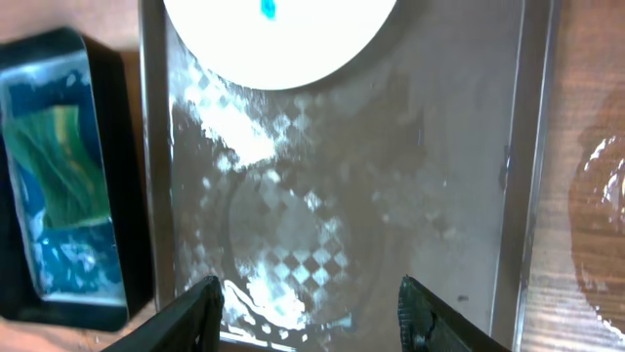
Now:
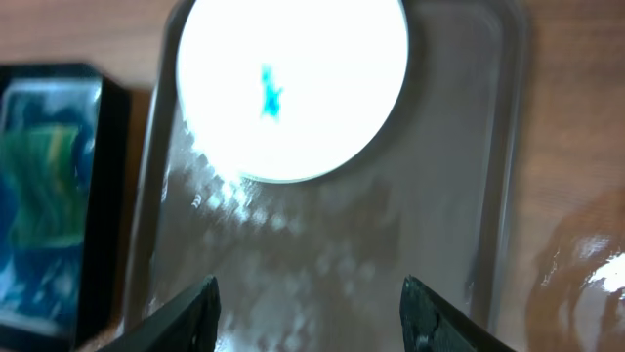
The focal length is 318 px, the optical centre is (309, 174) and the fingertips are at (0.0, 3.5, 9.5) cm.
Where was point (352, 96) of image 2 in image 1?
out of view
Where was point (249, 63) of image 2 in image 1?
out of view
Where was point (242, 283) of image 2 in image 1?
[263, 203]
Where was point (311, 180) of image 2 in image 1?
[318, 81]
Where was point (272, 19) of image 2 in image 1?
out of view
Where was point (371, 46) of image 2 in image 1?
out of view
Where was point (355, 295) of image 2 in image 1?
[382, 201]
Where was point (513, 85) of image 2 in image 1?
out of view
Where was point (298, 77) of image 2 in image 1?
out of view
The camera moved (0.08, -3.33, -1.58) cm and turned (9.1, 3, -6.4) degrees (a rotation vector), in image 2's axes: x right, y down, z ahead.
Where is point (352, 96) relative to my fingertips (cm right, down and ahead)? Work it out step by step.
Same point in image 1: out of view, so can't triangulate
Estimated depth ≈ 24.7 cm
Right of the camera = (x - centre x) * depth / focal length = (352 - 309) * 24.7 / 318 = 3.3 cm
Down from the camera = (y - centre y) * depth / focal length = (96 - 174) * 24.7 / 318 = -6.1 cm
From the fingertips = (right, down, depth) - fingertips = (3.3, -6.1, 24.7) - (0.0, 3.5, 9.5) = (3.3, -9.6, 15.2) cm
Between the fingers? no
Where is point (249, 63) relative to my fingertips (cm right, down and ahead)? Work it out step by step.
Same point in image 1: out of view, so can't triangulate
Estimated depth ≈ 27.4 cm
Right of the camera = (x - centre x) * depth / focal length = (249 - 309) * 27.4 / 318 = -5.2 cm
Down from the camera = (y - centre y) * depth / focal length = (63 - 174) * 27.4 / 318 = -9.6 cm
From the fingertips = (right, down, depth) - fingertips = (-5.2, -9.6, 27.4) - (0.0, 3.5, 9.5) = (-5.2, -13.1, 17.9) cm
Between the fingers? no
